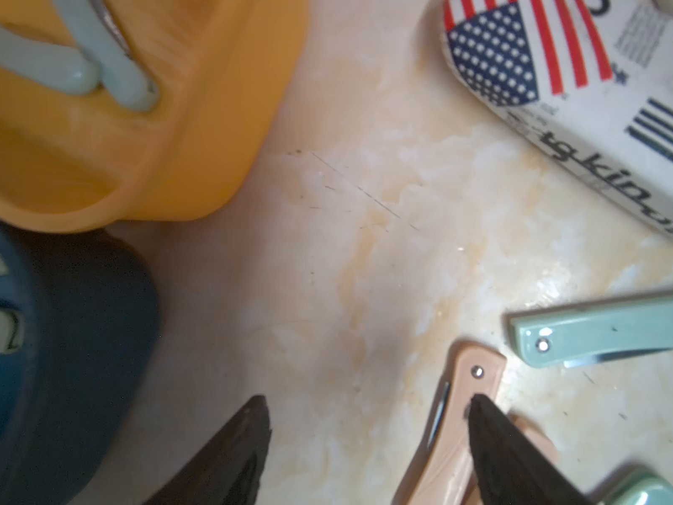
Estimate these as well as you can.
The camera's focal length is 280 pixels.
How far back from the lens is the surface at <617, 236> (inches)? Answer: 4.8
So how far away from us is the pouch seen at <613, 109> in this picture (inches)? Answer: 3.7
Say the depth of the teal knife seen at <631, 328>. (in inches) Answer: 4.4
